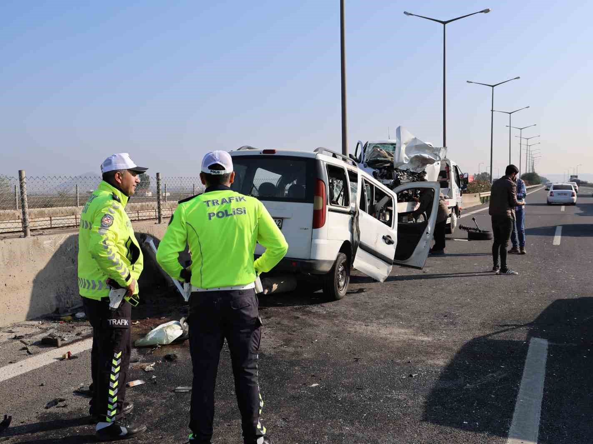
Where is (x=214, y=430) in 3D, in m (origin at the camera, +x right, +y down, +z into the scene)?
(-0.54, 1.36, 3.73)

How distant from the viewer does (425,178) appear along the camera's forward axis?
1523 cm

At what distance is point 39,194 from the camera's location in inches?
604

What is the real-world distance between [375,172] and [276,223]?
915 centimetres

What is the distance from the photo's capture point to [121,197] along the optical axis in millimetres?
3852

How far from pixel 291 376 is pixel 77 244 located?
3.72 metres

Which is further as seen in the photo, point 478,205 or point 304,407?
point 478,205

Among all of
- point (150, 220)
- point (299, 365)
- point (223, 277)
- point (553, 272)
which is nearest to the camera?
point (223, 277)

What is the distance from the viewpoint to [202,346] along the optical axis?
3184 mm

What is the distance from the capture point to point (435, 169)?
52.2ft

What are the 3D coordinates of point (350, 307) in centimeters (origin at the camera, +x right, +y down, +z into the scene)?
(71, 112, 742)

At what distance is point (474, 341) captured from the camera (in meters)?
5.77

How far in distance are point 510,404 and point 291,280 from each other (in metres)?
3.77

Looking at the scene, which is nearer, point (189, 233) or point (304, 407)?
point (189, 233)

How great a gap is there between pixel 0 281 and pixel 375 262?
4.94m

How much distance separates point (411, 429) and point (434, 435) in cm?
16

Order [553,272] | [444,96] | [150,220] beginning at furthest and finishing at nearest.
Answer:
[444,96] > [150,220] > [553,272]

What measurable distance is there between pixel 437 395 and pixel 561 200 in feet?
106

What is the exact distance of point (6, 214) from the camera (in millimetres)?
17963

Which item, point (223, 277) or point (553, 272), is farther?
point (553, 272)

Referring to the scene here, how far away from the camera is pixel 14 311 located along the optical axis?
6232 mm

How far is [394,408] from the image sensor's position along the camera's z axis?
4.09 metres

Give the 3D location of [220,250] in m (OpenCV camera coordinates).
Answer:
(-0.43, 0.16, 3.22)
